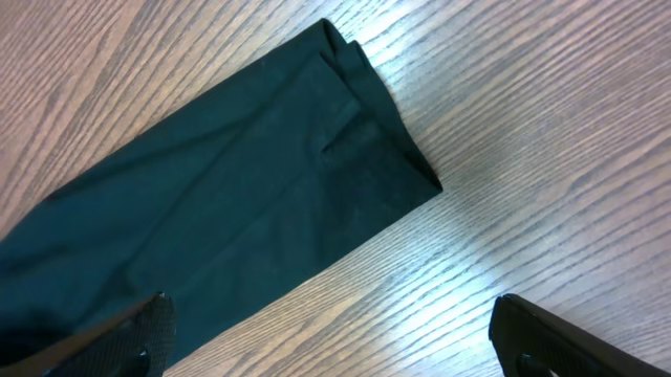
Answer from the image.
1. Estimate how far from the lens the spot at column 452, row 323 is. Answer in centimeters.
26.9
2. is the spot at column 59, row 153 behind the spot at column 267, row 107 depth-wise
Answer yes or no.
Yes
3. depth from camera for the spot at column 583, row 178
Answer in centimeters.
22.3
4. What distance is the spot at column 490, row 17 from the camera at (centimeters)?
20.9
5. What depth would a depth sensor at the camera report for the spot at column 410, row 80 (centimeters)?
22.7
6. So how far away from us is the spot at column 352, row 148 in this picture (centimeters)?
23.7
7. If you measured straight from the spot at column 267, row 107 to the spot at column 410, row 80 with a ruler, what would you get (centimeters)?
10.1
